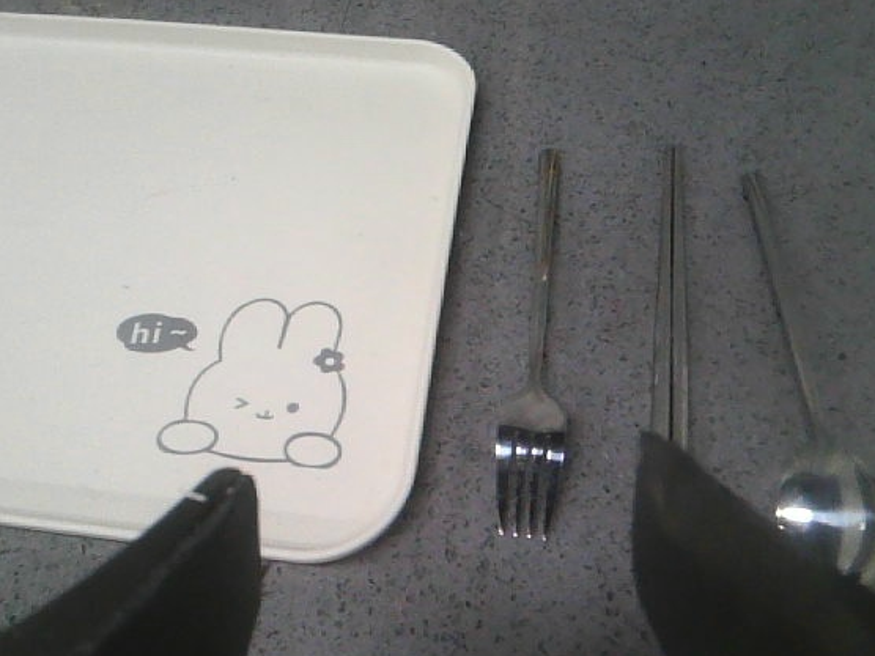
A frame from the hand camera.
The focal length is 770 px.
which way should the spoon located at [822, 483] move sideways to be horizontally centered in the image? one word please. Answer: Left.
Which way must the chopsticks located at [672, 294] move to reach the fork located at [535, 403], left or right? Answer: Left.
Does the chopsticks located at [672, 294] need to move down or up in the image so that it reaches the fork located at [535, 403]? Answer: Down.
